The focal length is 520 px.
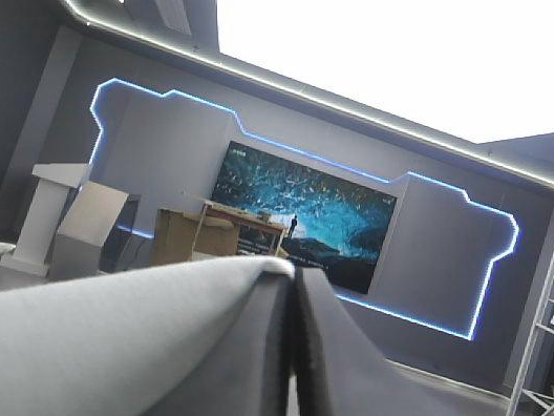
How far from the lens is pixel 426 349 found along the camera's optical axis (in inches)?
241.18

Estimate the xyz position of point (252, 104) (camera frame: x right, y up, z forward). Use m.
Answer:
(-0.291, 1.219, 6.038)

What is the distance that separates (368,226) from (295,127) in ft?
4.765

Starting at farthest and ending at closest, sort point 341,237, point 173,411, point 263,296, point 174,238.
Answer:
point 341,237
point 174,238
point 263,296
point 173,411

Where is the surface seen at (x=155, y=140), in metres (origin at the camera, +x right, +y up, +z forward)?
(-1.352, 0.757, 5.763)

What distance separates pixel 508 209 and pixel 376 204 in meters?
1.735

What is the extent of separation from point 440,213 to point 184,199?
3078 millimetres

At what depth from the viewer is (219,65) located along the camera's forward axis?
5506 millimetres

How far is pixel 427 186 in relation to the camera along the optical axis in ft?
20.830

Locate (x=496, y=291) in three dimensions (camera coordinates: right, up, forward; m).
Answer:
(2.642, -0.996, 6.344)

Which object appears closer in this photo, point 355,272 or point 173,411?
point 173,411

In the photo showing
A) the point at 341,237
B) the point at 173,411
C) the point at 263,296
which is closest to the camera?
the point at 173,411

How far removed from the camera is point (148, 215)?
5.660m

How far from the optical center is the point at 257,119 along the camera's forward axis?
6032 mm

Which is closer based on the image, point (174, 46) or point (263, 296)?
point (263, 296)

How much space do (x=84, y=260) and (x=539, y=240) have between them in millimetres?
5287

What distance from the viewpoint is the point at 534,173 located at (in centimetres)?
622.2

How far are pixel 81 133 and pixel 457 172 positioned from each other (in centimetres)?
447.8

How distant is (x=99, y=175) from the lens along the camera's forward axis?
221.37 inches

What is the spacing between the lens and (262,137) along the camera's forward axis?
19.737 ft

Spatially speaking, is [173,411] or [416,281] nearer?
[173,411]

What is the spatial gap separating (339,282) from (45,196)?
3226 mm

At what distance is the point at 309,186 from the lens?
19.790 feet
